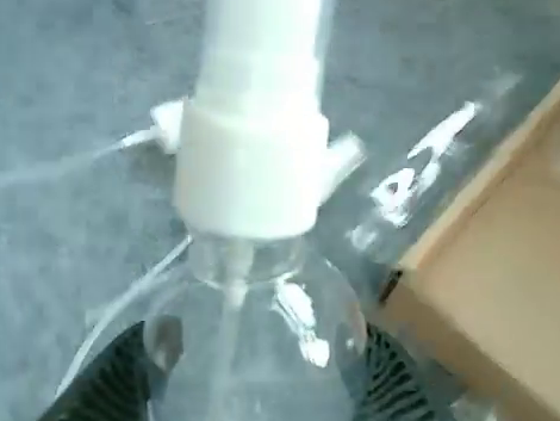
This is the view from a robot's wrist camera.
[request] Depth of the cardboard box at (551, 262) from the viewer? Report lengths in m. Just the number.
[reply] 0.228
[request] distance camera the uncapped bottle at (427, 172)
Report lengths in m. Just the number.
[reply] 0.248
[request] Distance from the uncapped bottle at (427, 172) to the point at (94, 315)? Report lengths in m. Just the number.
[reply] 0.157
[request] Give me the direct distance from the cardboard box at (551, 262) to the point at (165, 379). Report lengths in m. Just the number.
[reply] 0.186
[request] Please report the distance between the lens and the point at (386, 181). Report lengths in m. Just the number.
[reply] 0.245
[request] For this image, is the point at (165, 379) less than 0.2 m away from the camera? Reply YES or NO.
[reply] YES
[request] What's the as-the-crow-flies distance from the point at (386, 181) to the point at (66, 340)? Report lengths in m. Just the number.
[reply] 0.150
